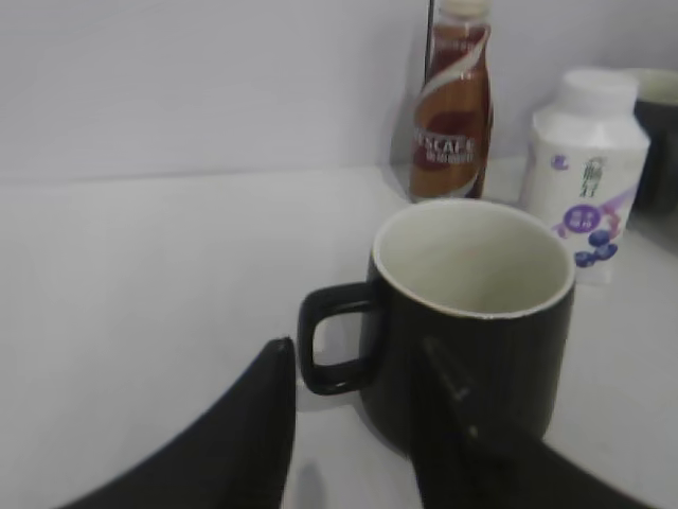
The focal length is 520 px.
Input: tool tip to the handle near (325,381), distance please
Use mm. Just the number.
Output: 107
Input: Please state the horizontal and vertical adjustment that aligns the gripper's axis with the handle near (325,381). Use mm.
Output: left by 8 and down by 65
